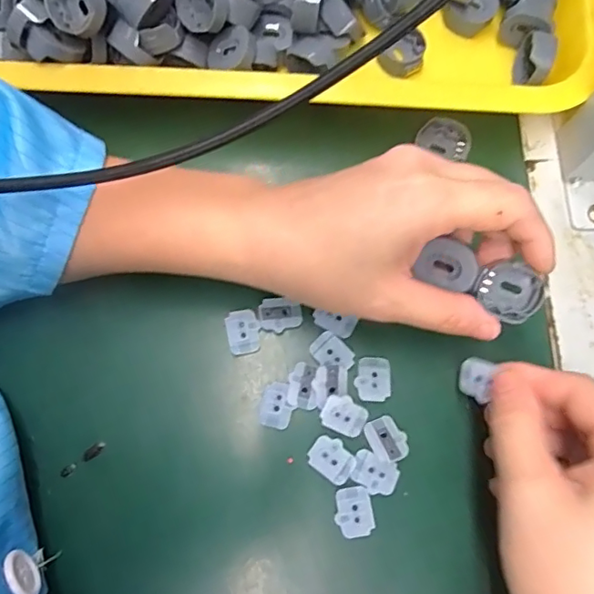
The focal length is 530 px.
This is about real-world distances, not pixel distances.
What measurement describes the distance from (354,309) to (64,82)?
0.612 feet

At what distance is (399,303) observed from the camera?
0.730 ft

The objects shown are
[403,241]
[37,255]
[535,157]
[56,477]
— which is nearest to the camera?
[403,241]

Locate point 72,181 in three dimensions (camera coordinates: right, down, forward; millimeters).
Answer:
(-87, -45, 207)

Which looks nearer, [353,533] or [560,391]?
[560,391]

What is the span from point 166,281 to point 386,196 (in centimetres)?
13.5

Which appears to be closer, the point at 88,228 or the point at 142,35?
the point at 88,228

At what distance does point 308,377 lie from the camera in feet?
0.85

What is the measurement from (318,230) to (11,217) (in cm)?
12.6

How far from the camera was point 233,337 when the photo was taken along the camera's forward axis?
0.27m

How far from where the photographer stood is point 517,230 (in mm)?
212

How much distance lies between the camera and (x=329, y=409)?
25.7 centimetres

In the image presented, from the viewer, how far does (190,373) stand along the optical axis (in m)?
0.28

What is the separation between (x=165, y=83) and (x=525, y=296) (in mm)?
203

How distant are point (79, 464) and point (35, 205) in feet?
0.41

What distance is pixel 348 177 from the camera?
0.22 m

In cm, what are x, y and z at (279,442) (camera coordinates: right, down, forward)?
(-0.9, 7.3, 26.9)

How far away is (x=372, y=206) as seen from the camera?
0.21 m

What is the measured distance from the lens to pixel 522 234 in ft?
0.70

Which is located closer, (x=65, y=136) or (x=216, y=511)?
(x=65, y=136)

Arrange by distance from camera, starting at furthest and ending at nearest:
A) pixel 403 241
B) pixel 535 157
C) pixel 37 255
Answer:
pixel 535 157, pixel 37 255, pixel 403 241

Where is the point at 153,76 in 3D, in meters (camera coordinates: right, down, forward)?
(-0.073, -0.111, 0.270)

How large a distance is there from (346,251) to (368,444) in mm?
101
